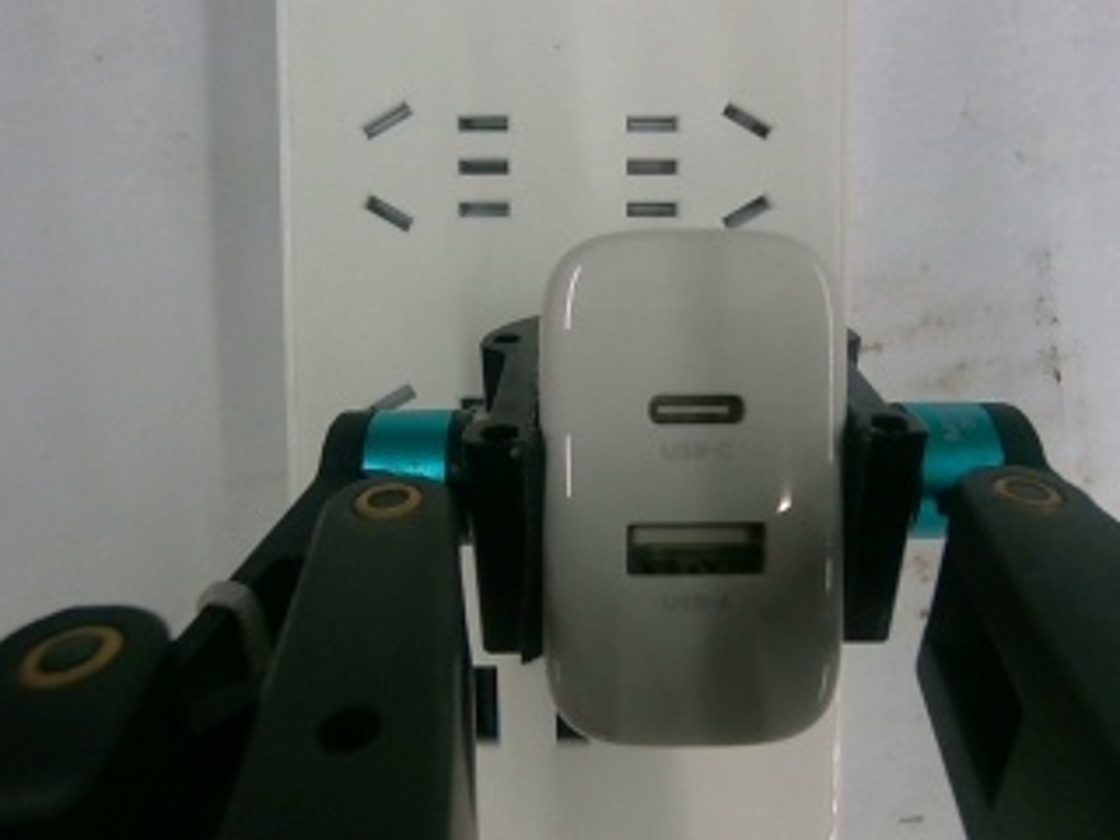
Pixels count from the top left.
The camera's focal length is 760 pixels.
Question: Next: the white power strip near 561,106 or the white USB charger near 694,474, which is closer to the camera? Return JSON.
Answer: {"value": "white USB charger"}

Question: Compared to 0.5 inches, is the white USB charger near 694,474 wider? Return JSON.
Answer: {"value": true}

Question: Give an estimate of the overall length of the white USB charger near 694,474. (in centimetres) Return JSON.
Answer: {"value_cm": 4.3}

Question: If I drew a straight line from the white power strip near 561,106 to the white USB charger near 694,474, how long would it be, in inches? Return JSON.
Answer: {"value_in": 2.9}

